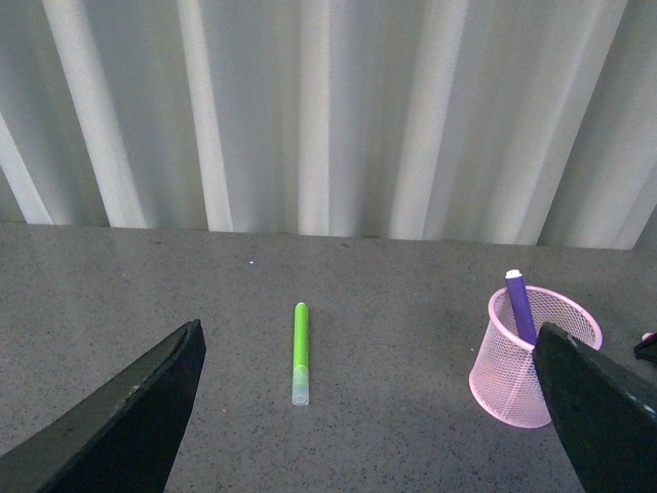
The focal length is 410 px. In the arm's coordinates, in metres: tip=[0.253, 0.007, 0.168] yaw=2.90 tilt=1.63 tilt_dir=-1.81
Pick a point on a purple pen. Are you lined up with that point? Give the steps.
Purple pen: pixel (520, 307)
Where the gripper would land if lowered vertically: below the picture
Offset right in the picture ≈ 0.169 m
Offset up in the picture ≈ 0.228 m
Picture right, in the arm's axes = (cos(yaw), sin(yaw)) = (cos(2.90), sin(2.90)) = (-0.971, 0.239)
Picture up, in the arm's axes = (-sin(yaw), cos(yaw)) = (-0.239, -0.971)
Move = offset right × picture right + offset up × picture up = 0.169 × (-0.971, 0.239) + 0.228 × (-0.239, -0.971) = (-0.219, -0.181) m
New position = tip + move = (0.253, 0.007) + (-0.219, -0.181) = (0.034, -0.174) m
Length of the move = √((-0.219)² + (-0.181)²) = 0.284 m
Lined up (within 0.02 m)? 0.284 ≥ 0.02, so no
